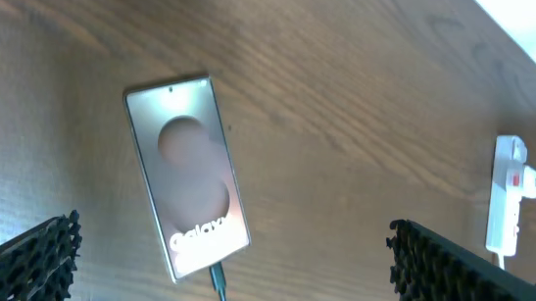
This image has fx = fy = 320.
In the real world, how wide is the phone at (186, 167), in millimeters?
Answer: Just about 77 mm.
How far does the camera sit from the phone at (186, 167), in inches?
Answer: Looks like 10.7 in.
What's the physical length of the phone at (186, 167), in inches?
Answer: My estimate is 6.3 in.
